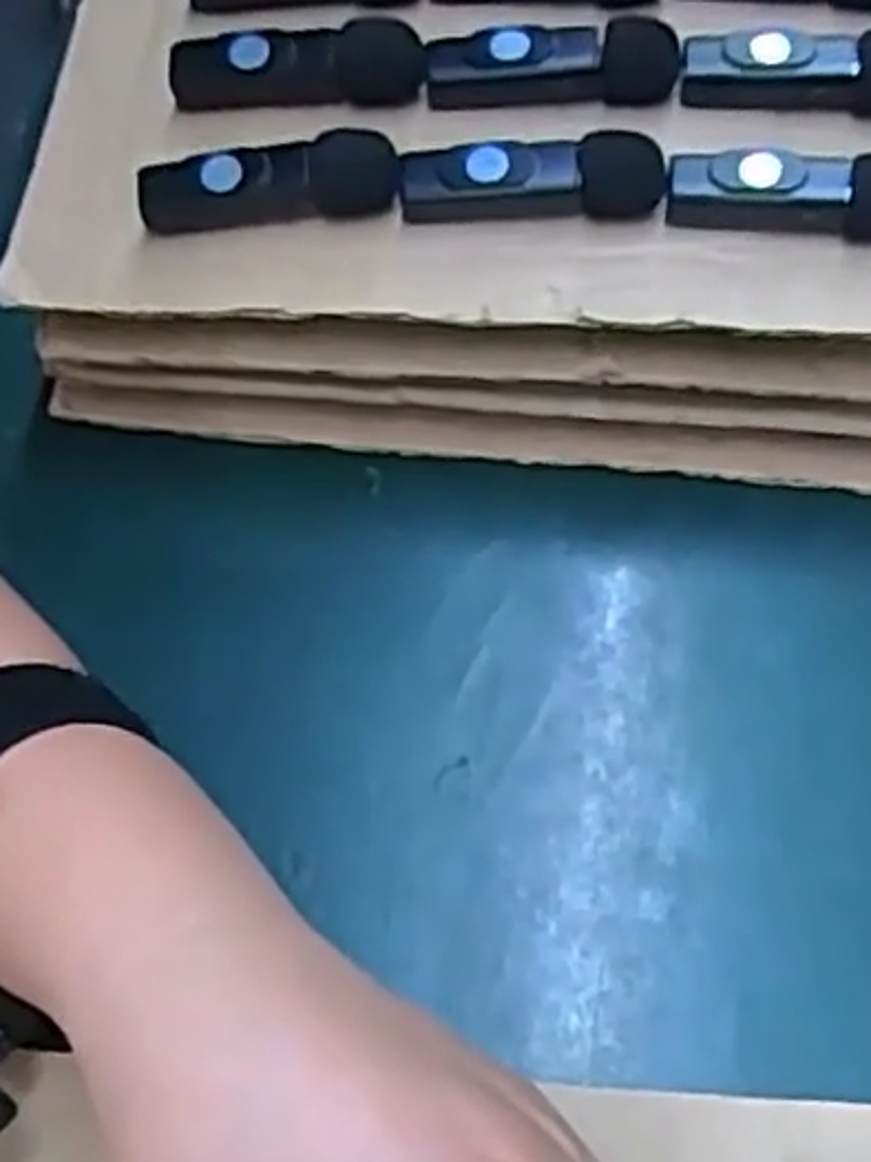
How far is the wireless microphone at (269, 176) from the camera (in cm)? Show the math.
Opposite edges: (137, 194), (402, 169)
True size across the view ≈ 6.6 cm
Size in the image = √((402 − 137)² + (194 − 169)²) = 266 px
Focal length ≈ 1330 px
Distance = focal length × true size ÷ size in the image = 1330 × 6.6 ÷ 266 = 33.0 cm
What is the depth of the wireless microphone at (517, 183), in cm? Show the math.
Opposite edges: (401, 178), (667, 176)
True size across the view ≈ 6.6 cm
Size in the image = √((667 − 401)² + (178 − 176)²) = 266 px
Distance = focal length × true size ÷ size in the image = 1330 × 6.6 ÷ 266 = 33.0 cm
